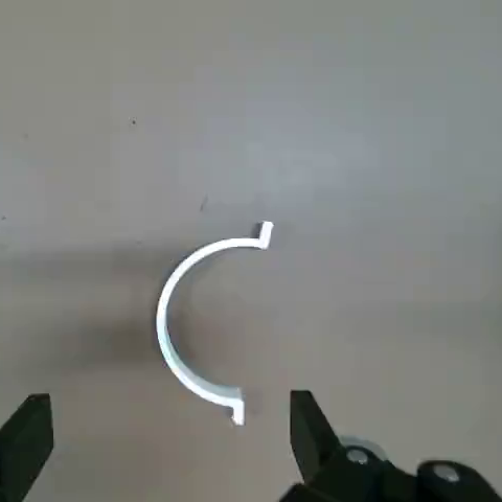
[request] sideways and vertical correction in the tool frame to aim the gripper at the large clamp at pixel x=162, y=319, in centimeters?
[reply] 2.4 to the left and 3.4 down
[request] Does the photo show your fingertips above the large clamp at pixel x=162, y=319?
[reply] no
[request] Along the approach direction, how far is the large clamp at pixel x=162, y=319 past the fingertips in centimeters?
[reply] 22.1
